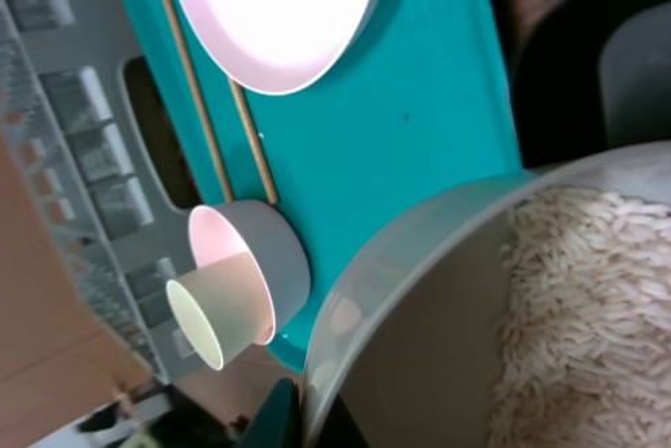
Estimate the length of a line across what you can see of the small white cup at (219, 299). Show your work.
Real size ≈ 6.6 cm
Edges: (205, 265), (240, 350)
Size in pixels = √((240 - 205)² + (350 - 265)²) = 92 px
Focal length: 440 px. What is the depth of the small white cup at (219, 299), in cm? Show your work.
Distance = focal length × real size / size in pixels = 440 × 6.6 / 92 = 31.6 cm
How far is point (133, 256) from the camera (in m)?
0.423
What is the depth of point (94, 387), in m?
0.926
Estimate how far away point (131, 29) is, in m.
0.405
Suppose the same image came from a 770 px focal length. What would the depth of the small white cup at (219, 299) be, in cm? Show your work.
Distance = focal length × real size / size in pixels = 770 × 6.6 / 92 = 55.2 cm
